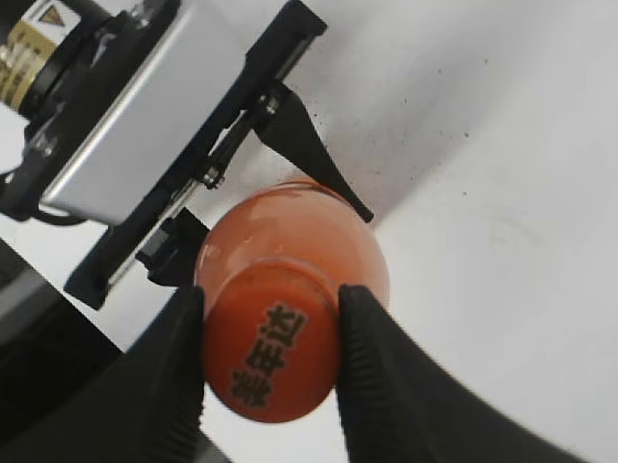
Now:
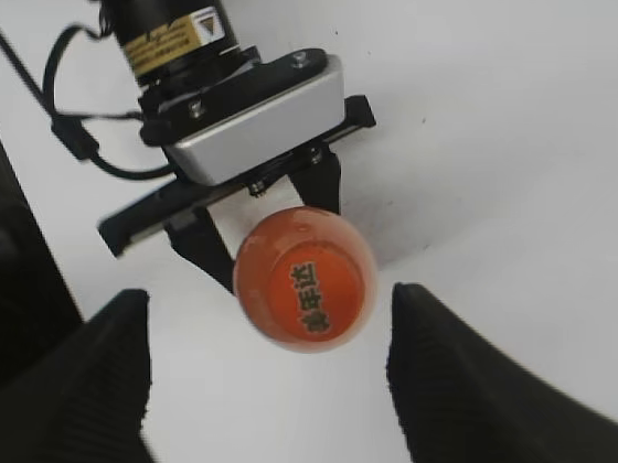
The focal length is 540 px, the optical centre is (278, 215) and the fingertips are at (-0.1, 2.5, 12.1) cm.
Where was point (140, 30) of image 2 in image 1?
out of view
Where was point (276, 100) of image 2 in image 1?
[134, 87]
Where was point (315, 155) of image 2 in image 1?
[268, 104]
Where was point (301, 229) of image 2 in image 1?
[246, 242]
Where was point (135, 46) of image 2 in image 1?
out of view
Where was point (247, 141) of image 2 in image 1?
[135, 147]
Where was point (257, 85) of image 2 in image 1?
[103, 78]
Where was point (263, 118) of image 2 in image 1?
[130, 116]
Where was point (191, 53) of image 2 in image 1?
[52, 59]
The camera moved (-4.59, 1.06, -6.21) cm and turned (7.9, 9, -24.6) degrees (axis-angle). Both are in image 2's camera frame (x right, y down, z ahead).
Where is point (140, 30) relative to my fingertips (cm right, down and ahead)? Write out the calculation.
Same point in image 1: out of view, so can't triangulate
Depth: about 25.2 cm
Right of the camera = (x - centre x) * depth / focal length = (140 - 278) * 25.2 / 540 = -6.4 cm
Down from the camera = (y - centre y) * depth / focal length = (30 - 215) * 25.2 / 540 = -8.6 cm
Offset = (right, down, depth) - fingertips = (-6.4, -8.6, 25.2) - (-0.1, 2.5, 12.1) = (-6.3, -11.1, 13.1) cm
Between the fingers? no
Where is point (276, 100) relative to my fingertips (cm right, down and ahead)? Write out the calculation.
Same point in image 1: (134, 87)
Lens distortion: small
With the camera's turn undone = (134, 87) rotated by (-7.9, -9, 24.6) degrees = (100, 91)
Disparity in x = 100 - 276 = -176 px
Pixels from centre = 100 - 278 = -178 px
Depth = (focal length * move right - pixels from centre * move ahead) / disparity = (540 * (-4.59) - (-178) * (-6.21)) / (-176) = (-2478.6 - 1105.38) / (-176) = -3583.98 / (-176) = 20.4 cm
Right of the camera = (x - centre x) * depth / focal length = (276 - 278) * 20.4 / 540 = -0.1 cm
Down from the camera = (y - centre y) * depth / focal length = (100 - 215) * 20.4 / 540 = -4.3 cm
Offset = (right, down, depth) - fingertips = (-0.1, -4.3, 20.4) - (-0.1, 2.5, 12.1) = (0.0, -6.8, 8.3) cm
Between the fingers? no
